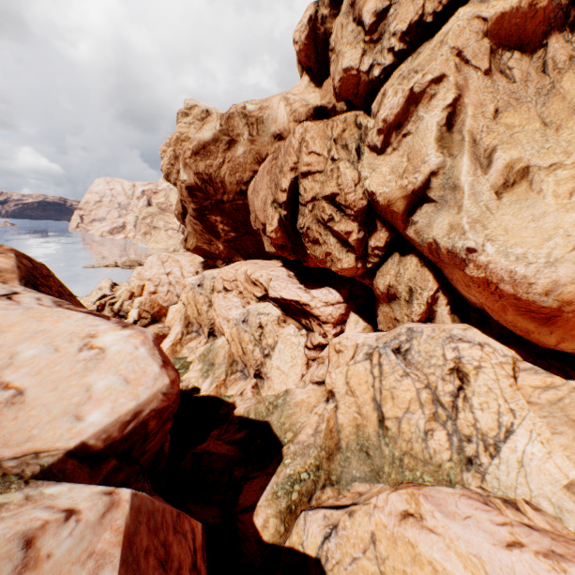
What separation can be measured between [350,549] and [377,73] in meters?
20.7

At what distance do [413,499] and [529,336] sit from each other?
6.87m

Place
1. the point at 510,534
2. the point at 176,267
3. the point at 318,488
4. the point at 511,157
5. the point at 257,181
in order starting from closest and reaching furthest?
1. the point at 510,534
2. the point at 511,157
3. the point at 318,488
4. the point at 257,181
5. the point at 176,267

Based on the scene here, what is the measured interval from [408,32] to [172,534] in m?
21.2

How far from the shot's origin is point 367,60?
16.4m

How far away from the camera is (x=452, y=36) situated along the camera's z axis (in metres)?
12.7

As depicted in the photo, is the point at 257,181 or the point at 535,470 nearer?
the point at 535,470

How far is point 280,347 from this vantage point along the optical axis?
23.8 meters

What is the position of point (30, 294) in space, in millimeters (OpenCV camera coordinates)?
(-8990, 217, 10393)

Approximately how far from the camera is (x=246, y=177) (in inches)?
1018

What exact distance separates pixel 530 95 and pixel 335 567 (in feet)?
63.4

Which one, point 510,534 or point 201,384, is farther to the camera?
point 201,384

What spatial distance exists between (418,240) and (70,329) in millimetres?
13703

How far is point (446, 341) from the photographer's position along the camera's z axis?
12172 millimetres

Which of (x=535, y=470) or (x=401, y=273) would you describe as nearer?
(x=535, y=470)

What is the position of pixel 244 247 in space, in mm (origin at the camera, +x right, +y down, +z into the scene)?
(-4609, -4331, 31836)

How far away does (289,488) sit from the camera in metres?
11.5

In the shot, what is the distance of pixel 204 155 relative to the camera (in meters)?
26.5

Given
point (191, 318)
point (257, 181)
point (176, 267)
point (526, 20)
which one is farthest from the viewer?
point (176, 267)

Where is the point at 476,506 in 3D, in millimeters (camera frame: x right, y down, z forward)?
(5407, 6290, 8757)

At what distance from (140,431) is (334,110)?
19464mm

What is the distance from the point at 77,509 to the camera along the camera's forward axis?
14.3 feet

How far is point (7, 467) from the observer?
5.54 meters
